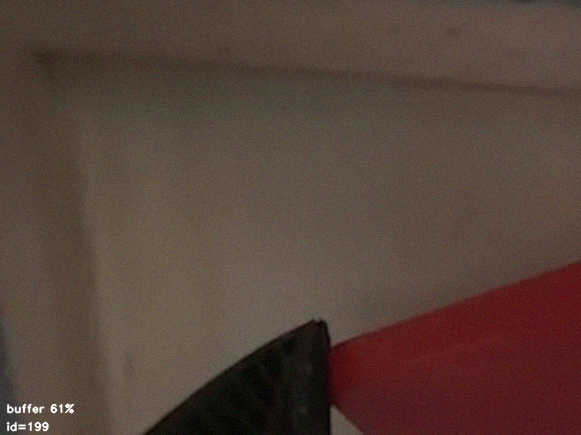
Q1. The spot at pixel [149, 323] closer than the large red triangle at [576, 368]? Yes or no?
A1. No

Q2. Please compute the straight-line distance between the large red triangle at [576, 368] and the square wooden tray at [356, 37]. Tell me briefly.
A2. Around 53 millimeters.

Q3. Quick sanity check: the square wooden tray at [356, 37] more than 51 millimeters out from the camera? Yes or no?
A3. Yes

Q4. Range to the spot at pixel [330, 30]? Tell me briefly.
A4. I'd estimate 116 millimeters.

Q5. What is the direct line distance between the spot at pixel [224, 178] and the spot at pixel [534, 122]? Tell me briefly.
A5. I'd say 49 millimeters.

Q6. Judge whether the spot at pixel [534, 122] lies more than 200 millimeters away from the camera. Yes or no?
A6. No

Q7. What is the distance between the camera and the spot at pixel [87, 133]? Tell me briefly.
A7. About 129 millimeters.

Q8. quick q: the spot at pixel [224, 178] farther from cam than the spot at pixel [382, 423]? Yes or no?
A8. Yes

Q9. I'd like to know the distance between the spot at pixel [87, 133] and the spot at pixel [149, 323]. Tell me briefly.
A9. Estimated: 34 millimeters.

